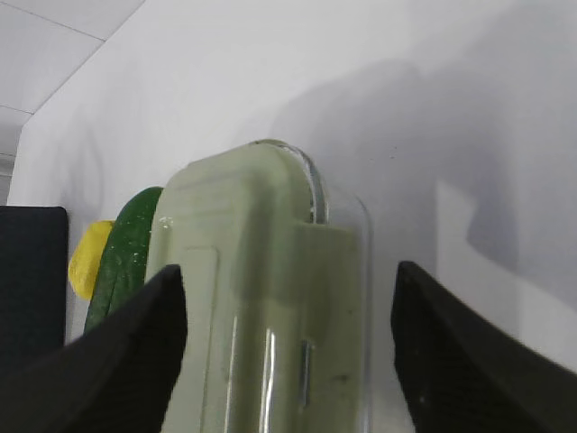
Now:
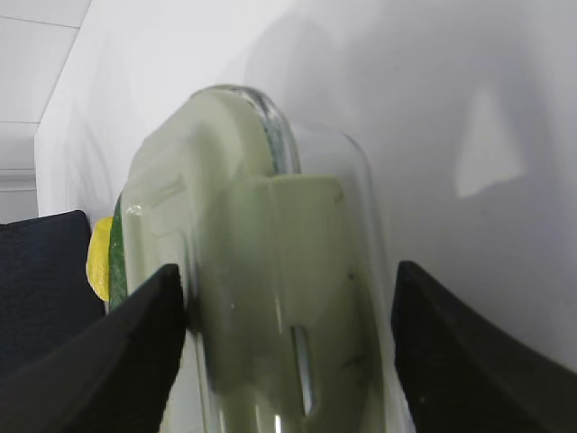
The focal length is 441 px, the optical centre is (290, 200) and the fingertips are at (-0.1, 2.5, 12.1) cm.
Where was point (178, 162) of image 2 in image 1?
[227, 193]
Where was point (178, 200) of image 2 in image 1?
[219, 224]
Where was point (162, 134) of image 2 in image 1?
[212, 166]
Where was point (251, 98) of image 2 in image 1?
[303, 159]
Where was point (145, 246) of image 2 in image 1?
[170, 255]
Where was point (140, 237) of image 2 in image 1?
[166, 247]
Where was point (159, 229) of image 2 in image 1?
[190, 244]
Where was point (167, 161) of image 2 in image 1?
[214, 189]
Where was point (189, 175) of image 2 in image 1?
[238, 207]
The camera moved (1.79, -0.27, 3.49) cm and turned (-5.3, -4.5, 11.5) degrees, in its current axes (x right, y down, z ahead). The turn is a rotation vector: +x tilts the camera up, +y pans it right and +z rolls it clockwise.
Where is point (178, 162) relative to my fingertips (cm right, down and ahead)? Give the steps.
Same point in image 1: (227, 193)
Lens distortion: small
Corrected for the turn = (227, 193) rotated by (5.3, 4.5, -11.5) degrees = (257, 162)
Disparity in x = 257 - 178 = 79 px
Pixels from centre = 257 - 290 = -33 px
Depth = (focal length × move right - pixels from centre × move ahead) / disparity = (441 × 1.79 - (-33) × 3.49) / 79 = (789.39 - (-115.17)) / 79 = 904.56 / 79 = 11.5 cm
Right of the camera = (x - centre x) × depth / focal length = (178 - 290) × 11.5 / 441 = -2.9 cm
Down from the camera = (y - centre y) × depth / focal length = (162 - 200) × 11.5 / 441 = -1.0 cm
Offset = (right, down, depth) - fingertips = (-2.9, -1.0, 11.5) - (-0.1, 2.5, 12.1) = (-2.8, -3.5, -0.6) cm
Between the fingers? no
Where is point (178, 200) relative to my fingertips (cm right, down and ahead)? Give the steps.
Same point in image 1: (219, 224)
Lens distortion: small
Corrected for the turn = (219, 224) rotated by (5.3, 4.5, -11.5) degrees = (256, 193)
Disparity in x = 256 - 178 = 78 px
Pixels from centre = 256 - 290 = -34 px
Depth = (focal length × move right - pixels from centre × move ahead) / disparity = (441 × 1.79 - (-34) × 3.49) / 78 = (789.39 - (-118.66)) / 78 = 908.05 / 78 = 11.6 cm
Right of the camera = (x - centre x) × depth / focal length = (178 - 290) × 11.6 / 441 = -2.9 cm
Down from the camera = (y - centre y) × depth / focal length = (200 - 200) × 11.6 / 441 = 0.0 cm
Offset = (right, down, depth) - fingertips = (-2.9, 0.0, 11.6) - (-0.1, 2.5, 12.1) = (-2.8, -2.5, -0.5) cm
Between the fingers? no
